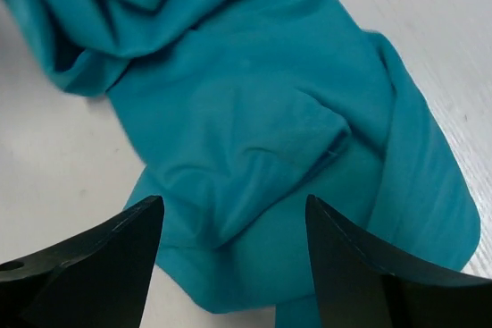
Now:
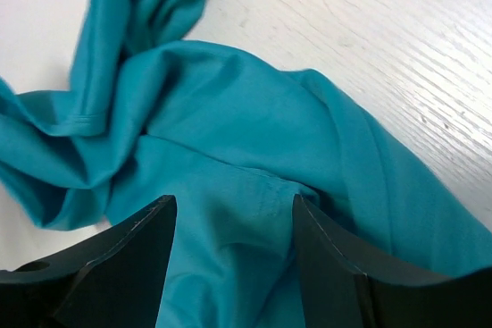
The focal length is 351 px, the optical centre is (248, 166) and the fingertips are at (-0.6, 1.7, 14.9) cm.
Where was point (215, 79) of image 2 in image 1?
[291, 6]
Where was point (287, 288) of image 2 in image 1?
[297, 196]
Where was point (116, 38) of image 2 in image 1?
out of view
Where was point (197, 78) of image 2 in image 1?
out of view
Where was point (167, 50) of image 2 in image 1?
out of view
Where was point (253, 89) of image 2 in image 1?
[325, 29]
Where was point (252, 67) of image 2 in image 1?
[332, 10]
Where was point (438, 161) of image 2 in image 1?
[451, 142]
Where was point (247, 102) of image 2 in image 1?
[317, 36]
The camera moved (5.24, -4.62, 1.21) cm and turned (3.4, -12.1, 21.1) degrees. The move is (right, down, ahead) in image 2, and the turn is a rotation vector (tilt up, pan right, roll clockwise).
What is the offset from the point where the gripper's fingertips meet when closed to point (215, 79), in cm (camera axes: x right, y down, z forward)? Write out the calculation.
In image 1: (291, 6)
Lens distortion: small
Corrected for the turn = (291, 6) rotated by (-3.4, 12.1, -21.1) degrees = (307, 7)
Parallax in x = 307 − 215 = 92 px
Pixels from centre = 307 − 248 = 59 px
Depth = (focal length × move right − pixels from centre × move ahead) / parallax = (351 × 5.24 − 59 × 1.21) / 92 = (1839.24 − 71.39) / 92 = 1767.85 / 92 = 19.2 cm
Right of the camera = (x − centre x) × depth / focal length = (215 − 248) × 19.2 / 351 = -1.8 cm
Down from the camera = (y − centre y) × depth / focal length = (79 − 166) × 19.2 / 351 = -4.8 cm
From the fingertips = (right, down, depth) − fingertips = (-1.8, -4.8, 19.2) − (-0.6, 1.7, 14.9) = (-1.2, -6.5, 4.3) cm
Would closing now pinch that exact spot? no
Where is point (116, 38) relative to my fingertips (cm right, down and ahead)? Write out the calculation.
In image 1: out of view, so can't triangulate
Depth by eye ≈ 21.4 cm
Right of the camera = (x − centre x) × depth / focal length = (116 − 248) × 21.4 / 351 = -8.0 cm
Down from the camera = (y − centre y) × depth / focal length = (38 − 166) × 21.4 / 351 = -7.8 cm
From the fingertips = (right, down, depth) − fingertips = (-8.0, -7.8, 21.4) − (-0.6, 1.7, 14.9) = (-7.4, -9.5, 6.5) cm
Would closing now pinch that exact spot? no
